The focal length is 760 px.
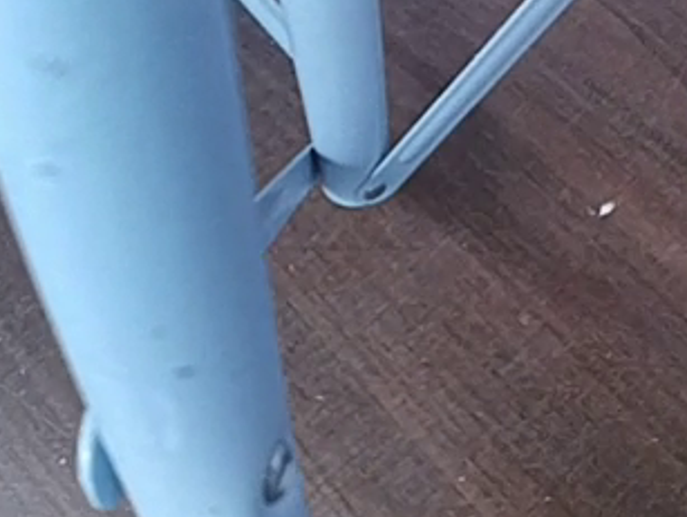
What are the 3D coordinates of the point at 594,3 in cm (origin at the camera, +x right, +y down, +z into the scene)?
(8.9, -8.7, 24.7)

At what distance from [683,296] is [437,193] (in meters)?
0.079

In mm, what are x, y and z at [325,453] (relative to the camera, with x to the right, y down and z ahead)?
(-4, 52, 198)

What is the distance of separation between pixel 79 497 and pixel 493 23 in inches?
7.85

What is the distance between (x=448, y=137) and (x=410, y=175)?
18 mm

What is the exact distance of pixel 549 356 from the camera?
20.2 cm

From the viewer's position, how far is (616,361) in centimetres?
19.9

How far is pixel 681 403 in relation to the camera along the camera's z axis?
0.632 feet

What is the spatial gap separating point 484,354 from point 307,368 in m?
0.048

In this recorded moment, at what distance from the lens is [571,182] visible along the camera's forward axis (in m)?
0.222

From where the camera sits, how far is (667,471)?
0.186m

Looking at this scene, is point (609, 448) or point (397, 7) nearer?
point (609, 448)

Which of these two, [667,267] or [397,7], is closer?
[667,267]

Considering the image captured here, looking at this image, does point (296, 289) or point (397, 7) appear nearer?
point (296, 289)

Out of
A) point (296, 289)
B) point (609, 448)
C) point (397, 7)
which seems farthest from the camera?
point (397, 7)

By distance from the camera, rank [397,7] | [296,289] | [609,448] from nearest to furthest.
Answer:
[609,448]
[296,289]
[397,7]

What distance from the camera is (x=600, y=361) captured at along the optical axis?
7.88 inches

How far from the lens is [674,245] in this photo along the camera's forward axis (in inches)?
8.27

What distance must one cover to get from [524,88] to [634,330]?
0.279 feet

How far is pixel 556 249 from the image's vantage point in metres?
0.214

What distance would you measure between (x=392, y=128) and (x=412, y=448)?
0.098m

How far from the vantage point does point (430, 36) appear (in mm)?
248

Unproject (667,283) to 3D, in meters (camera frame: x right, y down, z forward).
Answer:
(0.093, 0.008, 0.206)
